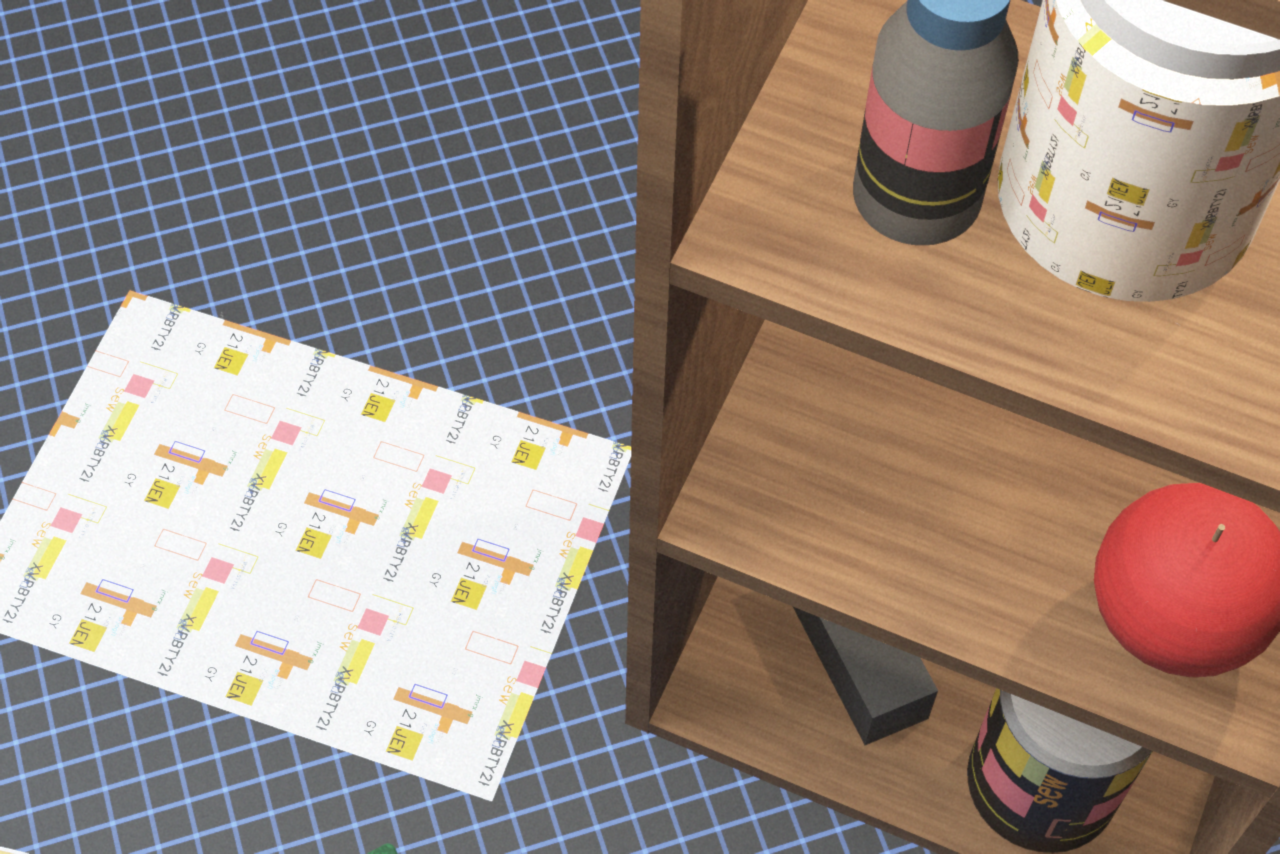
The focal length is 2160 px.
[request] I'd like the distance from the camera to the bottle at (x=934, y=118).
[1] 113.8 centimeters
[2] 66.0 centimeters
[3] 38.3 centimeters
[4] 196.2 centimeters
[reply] 2
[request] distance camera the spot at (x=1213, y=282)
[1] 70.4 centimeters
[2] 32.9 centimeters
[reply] 1
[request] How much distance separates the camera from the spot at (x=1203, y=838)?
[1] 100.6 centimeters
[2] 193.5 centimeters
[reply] 1
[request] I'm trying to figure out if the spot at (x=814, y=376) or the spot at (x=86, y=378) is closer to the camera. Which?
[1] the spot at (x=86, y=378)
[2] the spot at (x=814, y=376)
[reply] 2
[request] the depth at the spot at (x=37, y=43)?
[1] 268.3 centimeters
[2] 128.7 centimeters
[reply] 2
